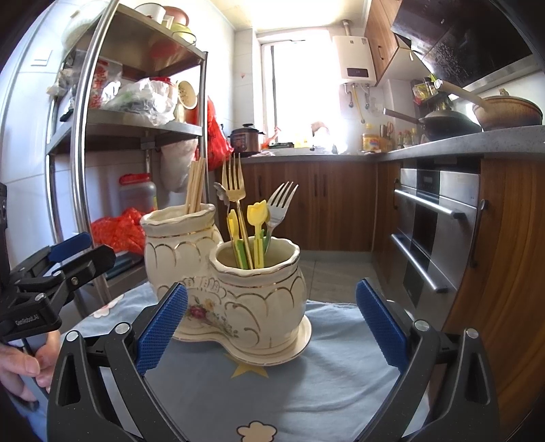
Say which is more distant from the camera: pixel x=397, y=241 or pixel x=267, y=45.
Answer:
pixel x=267, y=45
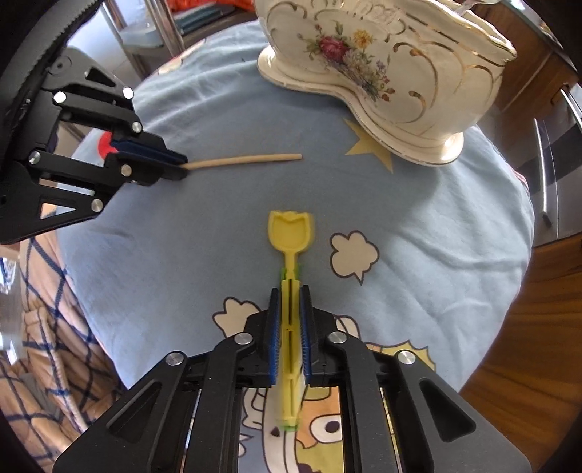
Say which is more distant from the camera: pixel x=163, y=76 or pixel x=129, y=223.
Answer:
pixel x=163, y=76
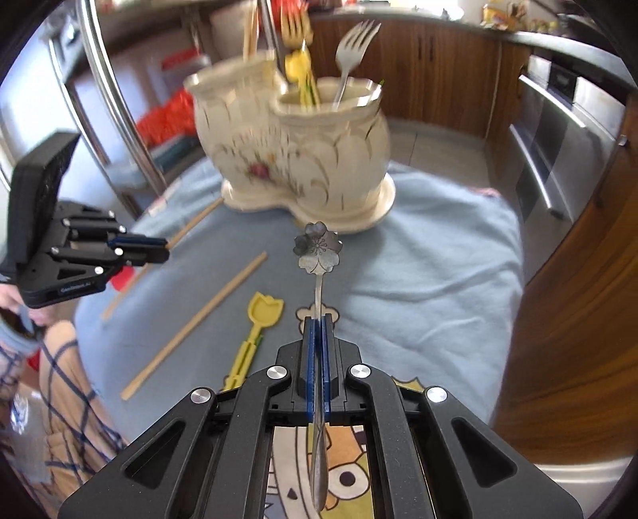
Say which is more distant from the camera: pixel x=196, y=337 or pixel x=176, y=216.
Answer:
pixel x=176, y=216
